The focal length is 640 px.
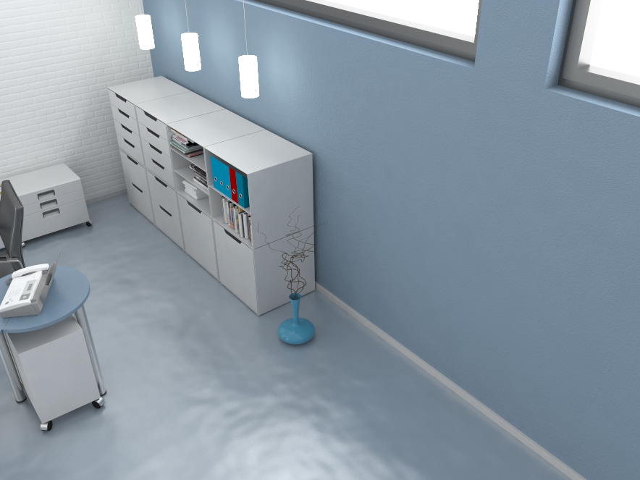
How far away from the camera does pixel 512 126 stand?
3033 millimetres

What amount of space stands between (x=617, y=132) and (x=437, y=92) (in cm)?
99

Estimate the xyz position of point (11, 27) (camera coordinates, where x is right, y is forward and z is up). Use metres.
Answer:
(-2.50, 5.27, 1.72)

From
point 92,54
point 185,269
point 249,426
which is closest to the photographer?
point 249,426

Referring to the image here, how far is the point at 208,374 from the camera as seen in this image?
4.19m

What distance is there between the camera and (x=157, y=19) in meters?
5.71

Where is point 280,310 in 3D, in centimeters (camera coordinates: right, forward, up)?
(-29, 476, -53)

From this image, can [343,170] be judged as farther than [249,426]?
Yes

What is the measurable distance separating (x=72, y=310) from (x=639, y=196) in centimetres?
289

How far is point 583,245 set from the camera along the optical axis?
2.93 m

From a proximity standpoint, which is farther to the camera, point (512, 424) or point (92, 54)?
point (92, 54)

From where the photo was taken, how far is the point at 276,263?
4607 millimetres

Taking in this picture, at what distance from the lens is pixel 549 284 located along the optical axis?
3.16 meters

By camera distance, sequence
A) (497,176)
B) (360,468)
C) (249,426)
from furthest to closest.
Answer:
1. (249,426)
2. (360,468)
3. (497,176)

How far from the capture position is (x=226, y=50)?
194 inches

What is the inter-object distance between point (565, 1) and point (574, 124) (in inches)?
19.9

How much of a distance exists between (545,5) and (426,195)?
1.26 metres

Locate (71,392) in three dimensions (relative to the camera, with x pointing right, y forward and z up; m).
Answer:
(-1.47, 3.78, -0.90)

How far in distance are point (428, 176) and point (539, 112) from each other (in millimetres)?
830

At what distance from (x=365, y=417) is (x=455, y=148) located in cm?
168

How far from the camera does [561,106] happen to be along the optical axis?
2.79 metres

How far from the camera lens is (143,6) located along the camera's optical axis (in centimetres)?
585

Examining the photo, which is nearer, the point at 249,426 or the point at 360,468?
the point at 360,468
